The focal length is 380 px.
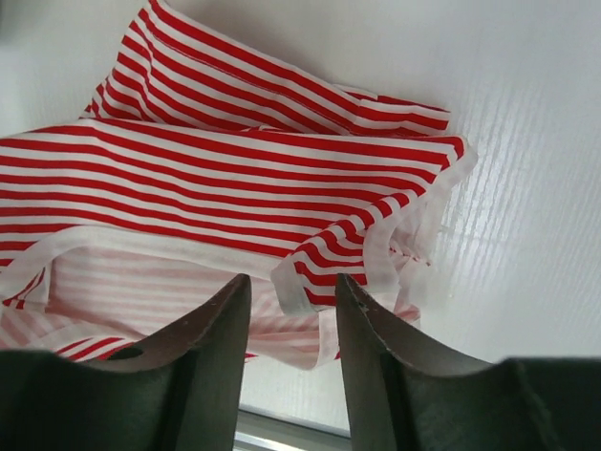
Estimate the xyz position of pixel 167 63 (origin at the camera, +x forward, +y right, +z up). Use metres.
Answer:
(0.188, -0.067, 0.082)

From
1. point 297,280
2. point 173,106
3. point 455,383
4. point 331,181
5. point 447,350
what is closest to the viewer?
point 455,383

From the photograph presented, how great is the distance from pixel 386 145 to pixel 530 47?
0.326 ft

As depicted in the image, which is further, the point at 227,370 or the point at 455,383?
the point at 227,370

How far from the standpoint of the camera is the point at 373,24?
201 millimetres

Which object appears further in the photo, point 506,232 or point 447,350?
point 506,232

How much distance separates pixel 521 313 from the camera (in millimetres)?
231

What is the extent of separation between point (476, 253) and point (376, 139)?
4.29 inches

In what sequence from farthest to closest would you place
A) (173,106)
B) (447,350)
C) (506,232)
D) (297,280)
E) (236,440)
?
(236,440)
(506,232)
(173,106)
(297,280)
(447,350)

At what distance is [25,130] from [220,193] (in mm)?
186

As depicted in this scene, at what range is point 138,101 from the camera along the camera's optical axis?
8.27 inches

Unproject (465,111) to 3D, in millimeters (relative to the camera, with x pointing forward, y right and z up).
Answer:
(204, 90, 62)

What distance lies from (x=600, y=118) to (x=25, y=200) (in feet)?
0.988

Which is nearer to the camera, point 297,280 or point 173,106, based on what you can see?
point 297,280

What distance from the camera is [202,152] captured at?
0.587 feet

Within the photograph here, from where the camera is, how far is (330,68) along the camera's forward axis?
0.211m

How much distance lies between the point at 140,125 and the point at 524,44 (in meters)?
0.198

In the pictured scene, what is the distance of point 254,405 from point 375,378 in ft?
0.861

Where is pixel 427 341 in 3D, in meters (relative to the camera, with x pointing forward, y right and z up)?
(0.084, 0.029, -0.026)

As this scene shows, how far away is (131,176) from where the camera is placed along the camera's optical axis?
0.194 metres

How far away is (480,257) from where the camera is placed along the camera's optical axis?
0.742 feet

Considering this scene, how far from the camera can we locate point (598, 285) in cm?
21.6

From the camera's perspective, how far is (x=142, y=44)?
20.1 cm
